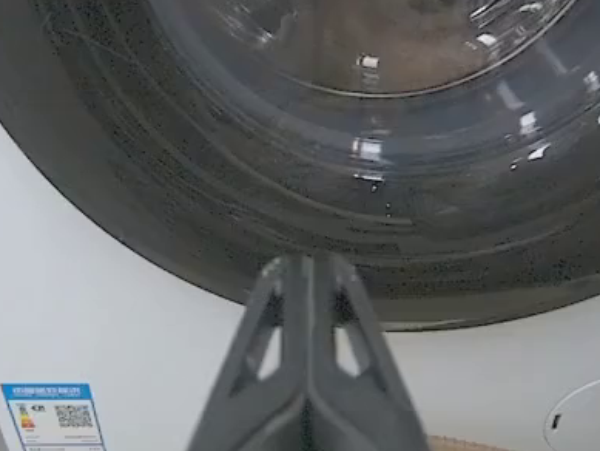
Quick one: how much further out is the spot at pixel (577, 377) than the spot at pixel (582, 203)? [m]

approximately 0.143 m

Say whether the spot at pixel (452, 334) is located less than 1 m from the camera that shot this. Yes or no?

yes

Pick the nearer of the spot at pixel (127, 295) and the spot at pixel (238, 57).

the spot at pixel (238, 57)

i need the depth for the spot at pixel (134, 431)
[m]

approximately 0.610 m

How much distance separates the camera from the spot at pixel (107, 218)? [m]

approximately 0.452 m

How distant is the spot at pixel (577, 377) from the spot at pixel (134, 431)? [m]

approximately 0.352 m

